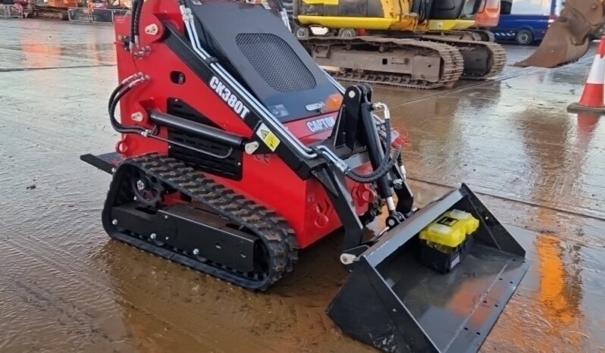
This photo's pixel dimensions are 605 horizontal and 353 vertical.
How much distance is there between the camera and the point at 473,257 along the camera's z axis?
3049mm

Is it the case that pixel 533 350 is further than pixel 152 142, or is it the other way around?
pixel 152 142

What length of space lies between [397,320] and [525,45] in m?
20.7

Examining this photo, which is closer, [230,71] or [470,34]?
[230,71]

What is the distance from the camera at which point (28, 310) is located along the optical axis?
2510 millimetres

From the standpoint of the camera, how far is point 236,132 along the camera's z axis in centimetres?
289

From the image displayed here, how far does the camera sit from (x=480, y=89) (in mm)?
9672

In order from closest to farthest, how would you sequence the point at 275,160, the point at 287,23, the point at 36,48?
the point at 275,160, the point at 287,23, the point at 36,48

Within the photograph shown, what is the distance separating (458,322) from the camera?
248 centimetres

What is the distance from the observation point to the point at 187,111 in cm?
306

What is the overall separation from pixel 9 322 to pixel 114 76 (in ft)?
25.3

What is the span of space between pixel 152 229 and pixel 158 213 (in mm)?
116

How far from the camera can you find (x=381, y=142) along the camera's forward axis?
2984 millimetres

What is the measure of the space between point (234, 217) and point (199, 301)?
1.40ft

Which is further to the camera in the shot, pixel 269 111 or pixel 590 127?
pixel 590 127

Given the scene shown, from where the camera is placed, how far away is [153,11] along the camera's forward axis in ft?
9.99

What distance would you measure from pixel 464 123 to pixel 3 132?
5041 millimetres

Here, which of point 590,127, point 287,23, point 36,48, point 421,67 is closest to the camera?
point 287,23

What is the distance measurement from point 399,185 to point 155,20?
161 centimetres

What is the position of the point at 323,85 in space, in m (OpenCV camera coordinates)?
(0.13, -0.56, 3.39)

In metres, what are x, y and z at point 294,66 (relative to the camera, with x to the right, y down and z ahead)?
(-0.05, -0.66, 3.31)

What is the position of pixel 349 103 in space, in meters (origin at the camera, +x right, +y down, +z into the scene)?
(0.23, -0.36, 2.74)

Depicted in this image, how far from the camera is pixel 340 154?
2795 mm
